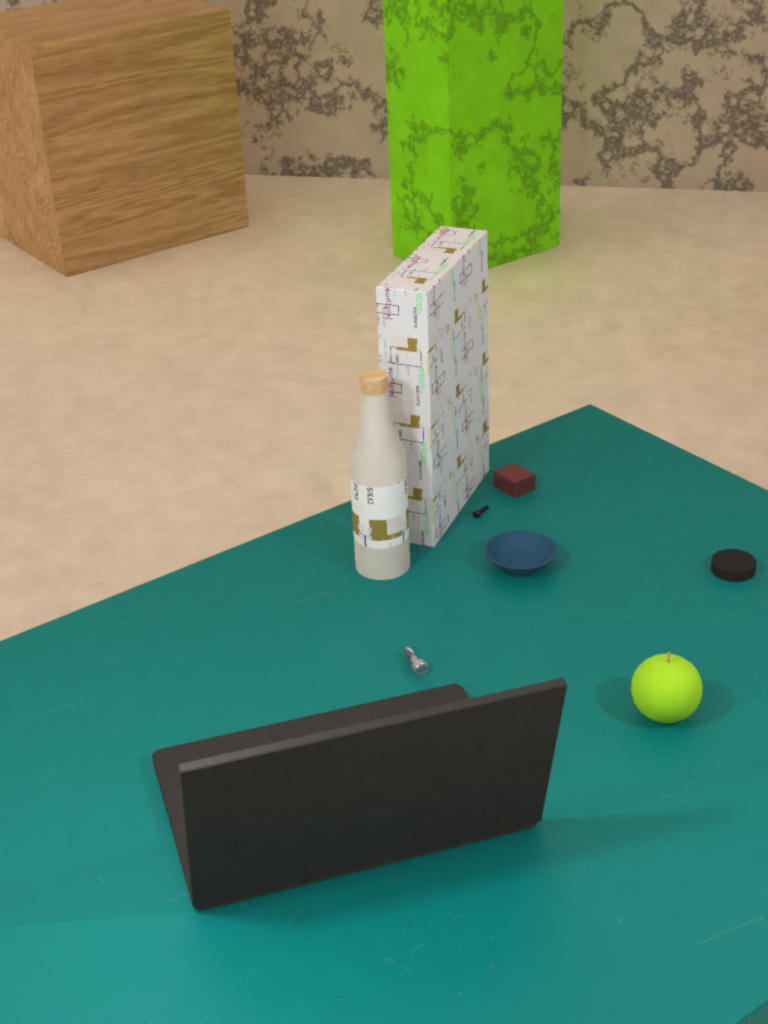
Which of the surface at (749, 274) and the bolt at (416, 663) is at the front, depth-wise?
A. the surface at (749, 274)
B. the bolt at (416, 663)

B.

From the camera, how far is the laptop at (357, 787)?
A. 0.78 meters
B. 1.78 meters
C. 1.18 meters
D. 2.69 meters

C.

Estimate the distance between the camera and the block at (514, 480).
A. 1.05 meters
B. 1.77 meters
C. 3.00 meters

B.

Depth reading at the bowl at (521, 551)?
A. 2.50 meters
B. 1.67 meters

B.

